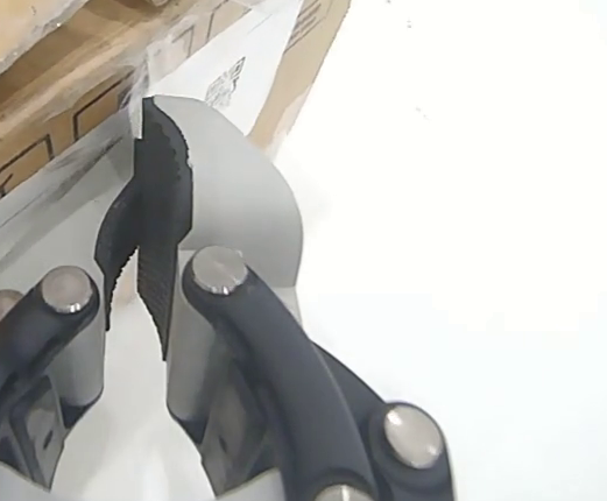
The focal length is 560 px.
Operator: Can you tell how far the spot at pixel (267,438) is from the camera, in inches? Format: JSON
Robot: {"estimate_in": 3.1}
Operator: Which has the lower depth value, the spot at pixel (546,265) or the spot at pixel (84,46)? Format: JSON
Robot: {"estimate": "spot at pixel (84,46)"}
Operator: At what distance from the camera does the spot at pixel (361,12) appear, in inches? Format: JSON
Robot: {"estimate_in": 12.3}
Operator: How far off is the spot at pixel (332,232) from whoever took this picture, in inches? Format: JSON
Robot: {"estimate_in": 10.3}
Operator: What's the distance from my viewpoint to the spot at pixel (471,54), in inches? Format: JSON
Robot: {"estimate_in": 12.6}
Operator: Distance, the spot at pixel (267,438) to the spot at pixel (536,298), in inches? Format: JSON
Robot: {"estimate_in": 8.7}
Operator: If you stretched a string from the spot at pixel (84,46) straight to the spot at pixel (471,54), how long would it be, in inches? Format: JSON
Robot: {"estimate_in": 10.8}
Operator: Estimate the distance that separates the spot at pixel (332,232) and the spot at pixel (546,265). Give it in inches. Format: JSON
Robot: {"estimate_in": 3.8}
